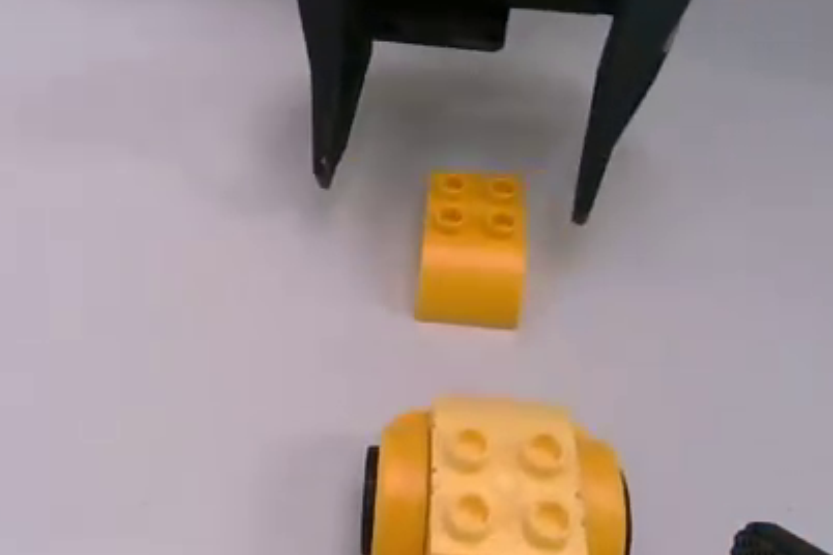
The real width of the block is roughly 3.2 centimeters.
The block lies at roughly 24.5 centimeters from the camera.
